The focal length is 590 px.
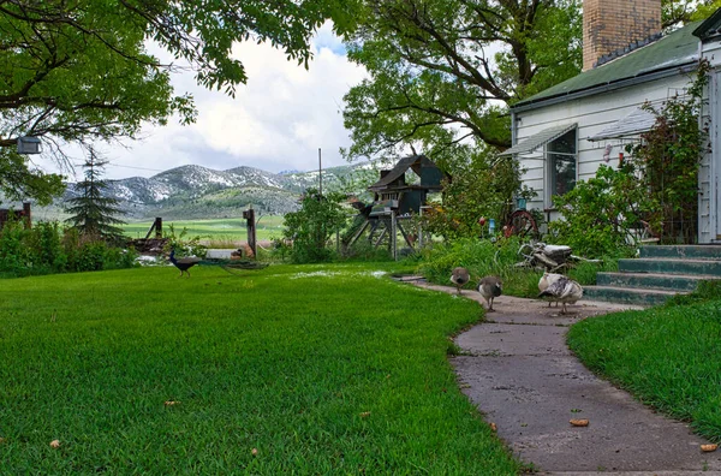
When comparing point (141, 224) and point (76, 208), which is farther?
point (141, 224)

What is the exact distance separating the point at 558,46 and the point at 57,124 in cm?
1608

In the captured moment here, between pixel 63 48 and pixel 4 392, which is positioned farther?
pixel 63 48

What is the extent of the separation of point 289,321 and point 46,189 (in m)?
20.5

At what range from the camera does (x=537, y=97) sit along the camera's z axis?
13.2 m

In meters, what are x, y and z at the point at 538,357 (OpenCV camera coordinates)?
(1.46, 0.97, 4.82)

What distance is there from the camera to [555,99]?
1277cm

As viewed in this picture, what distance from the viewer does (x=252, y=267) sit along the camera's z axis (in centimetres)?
1227

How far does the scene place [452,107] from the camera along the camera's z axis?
70.0 ft

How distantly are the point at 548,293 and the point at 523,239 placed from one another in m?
4.44

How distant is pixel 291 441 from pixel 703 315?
3.87 m

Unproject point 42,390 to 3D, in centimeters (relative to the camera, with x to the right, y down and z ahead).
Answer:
(-206, 99, 384)

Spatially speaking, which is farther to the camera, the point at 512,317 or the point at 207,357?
the point at 512,317

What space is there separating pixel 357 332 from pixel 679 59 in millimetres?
8153

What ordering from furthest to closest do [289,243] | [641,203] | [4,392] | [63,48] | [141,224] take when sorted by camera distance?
[141,224] → [289,243] → [63,48] → [641,203] → [4,392]

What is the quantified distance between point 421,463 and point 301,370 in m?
1.71

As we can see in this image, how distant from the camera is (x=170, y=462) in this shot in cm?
271

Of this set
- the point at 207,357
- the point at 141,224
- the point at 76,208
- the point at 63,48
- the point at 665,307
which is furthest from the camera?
the point at 141,224

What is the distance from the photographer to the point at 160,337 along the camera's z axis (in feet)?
18.0

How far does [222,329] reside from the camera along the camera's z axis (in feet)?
19.2

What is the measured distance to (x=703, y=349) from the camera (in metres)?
4.08

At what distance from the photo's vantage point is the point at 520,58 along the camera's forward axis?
2161 centimetres

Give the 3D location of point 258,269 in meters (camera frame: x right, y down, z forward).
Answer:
(-2.20, 0.69, 12.79)
